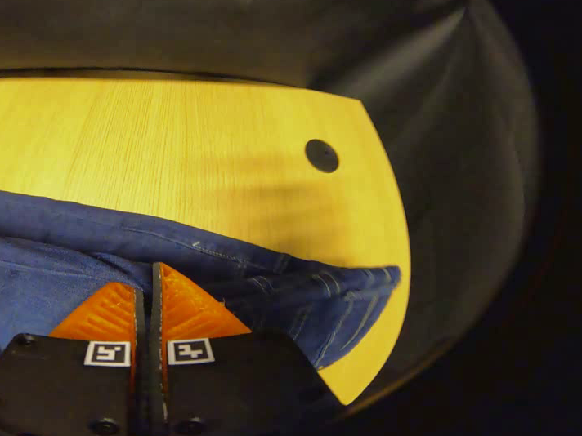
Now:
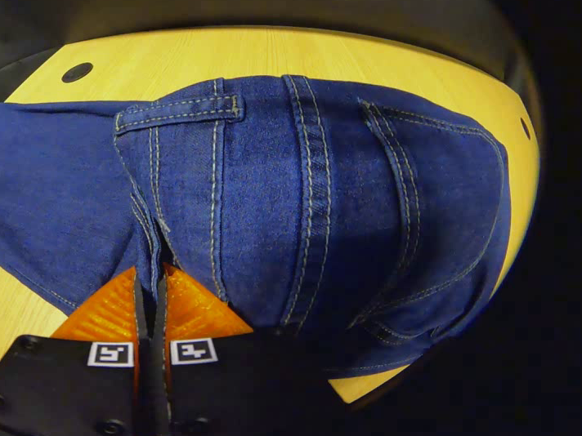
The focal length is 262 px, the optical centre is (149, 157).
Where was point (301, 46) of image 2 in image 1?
[312, 124]
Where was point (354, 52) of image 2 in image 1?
[355, 131]
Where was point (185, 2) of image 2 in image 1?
[198, 51]
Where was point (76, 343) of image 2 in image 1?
on the gripper
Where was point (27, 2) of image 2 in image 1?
out of view
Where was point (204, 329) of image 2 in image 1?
on the gripper
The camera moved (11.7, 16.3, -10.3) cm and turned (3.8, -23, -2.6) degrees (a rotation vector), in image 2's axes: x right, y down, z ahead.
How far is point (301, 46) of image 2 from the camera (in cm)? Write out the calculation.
Same point in image 1: (312, 124)
Lens distortion: too large to triangulate
Estimated depth: about 30.9 cm
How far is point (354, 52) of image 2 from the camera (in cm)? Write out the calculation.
Same point in image 1: (355, 131)
Lens distortion: too large to triangulate
Estimated depth: about 26.9 cm
